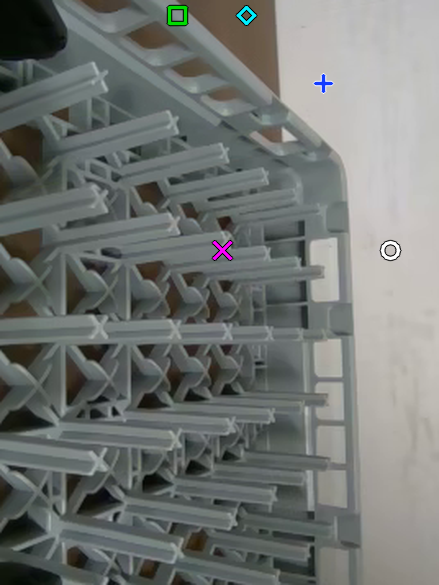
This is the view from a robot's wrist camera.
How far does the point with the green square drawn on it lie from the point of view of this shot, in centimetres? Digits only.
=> 27.4
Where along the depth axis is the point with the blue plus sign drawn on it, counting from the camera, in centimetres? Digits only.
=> 61.7
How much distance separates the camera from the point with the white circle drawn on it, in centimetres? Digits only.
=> 57.0
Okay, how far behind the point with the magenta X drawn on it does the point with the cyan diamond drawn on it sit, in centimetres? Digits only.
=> 25.7
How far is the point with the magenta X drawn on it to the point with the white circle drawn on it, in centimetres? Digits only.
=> 30.9
